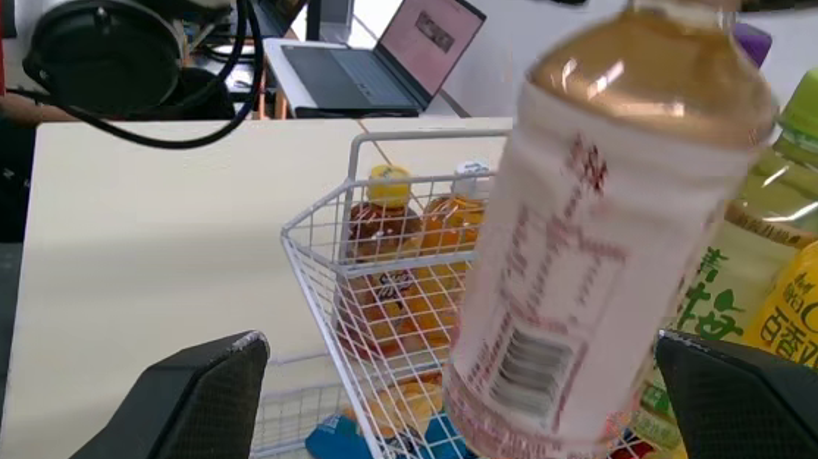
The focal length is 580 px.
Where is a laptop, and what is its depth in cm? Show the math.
Location: (397, 76)
Opposite edges: (314, 100), (478, 11)
Apparent size = sqrt((478 - 314)**2 + (100 - 11)**2) = 187 px
Physical size ~ 34.6 cm
Depth = focal length * physical size / apparent size = 580 * 34.6 / 187 = 107.3 cm
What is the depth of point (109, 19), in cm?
24.7
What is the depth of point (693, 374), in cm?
9.2
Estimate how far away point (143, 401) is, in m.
0.07
